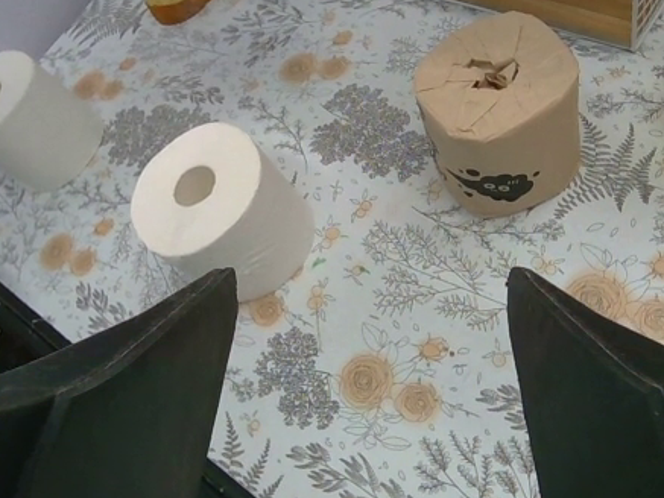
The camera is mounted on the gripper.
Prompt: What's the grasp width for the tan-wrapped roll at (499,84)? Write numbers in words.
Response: ten centimetres

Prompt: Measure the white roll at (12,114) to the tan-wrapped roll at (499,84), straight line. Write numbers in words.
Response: forty-five centimetres

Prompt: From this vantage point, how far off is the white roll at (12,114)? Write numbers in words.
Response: fifty-six centimetres

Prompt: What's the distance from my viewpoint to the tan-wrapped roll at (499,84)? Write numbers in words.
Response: thirty-nine centimetres

